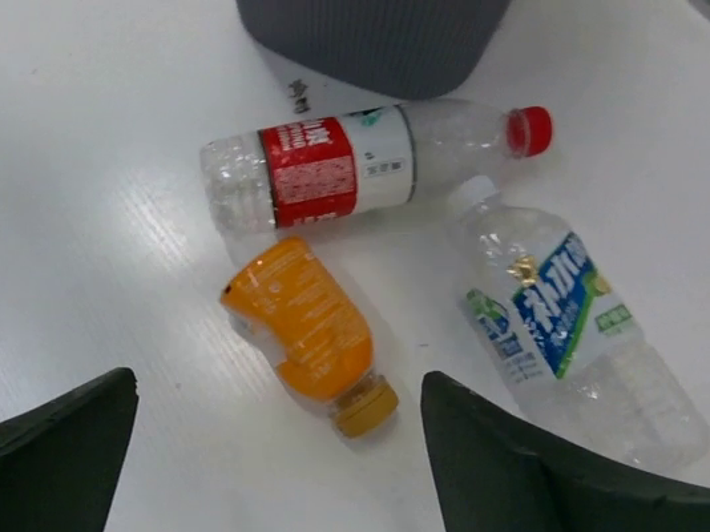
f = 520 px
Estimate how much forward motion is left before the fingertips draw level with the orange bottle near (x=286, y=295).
11.0cm.

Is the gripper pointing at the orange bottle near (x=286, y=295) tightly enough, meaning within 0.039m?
No.

